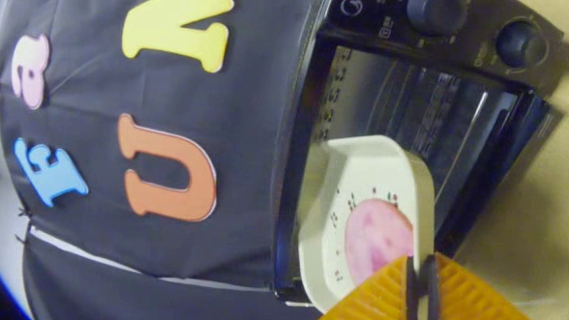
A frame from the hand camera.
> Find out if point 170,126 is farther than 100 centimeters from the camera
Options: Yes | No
No
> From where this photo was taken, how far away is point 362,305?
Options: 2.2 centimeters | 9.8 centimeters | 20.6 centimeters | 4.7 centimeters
9.8 centimeters
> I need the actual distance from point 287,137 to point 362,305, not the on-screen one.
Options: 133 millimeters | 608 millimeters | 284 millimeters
133 millimeters
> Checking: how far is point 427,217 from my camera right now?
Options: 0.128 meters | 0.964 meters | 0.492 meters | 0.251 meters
0.128 meters
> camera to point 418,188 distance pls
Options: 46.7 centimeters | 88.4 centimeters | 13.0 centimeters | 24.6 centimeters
13.0 centimeters
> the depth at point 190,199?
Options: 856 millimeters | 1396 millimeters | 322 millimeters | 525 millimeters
856 millimeters
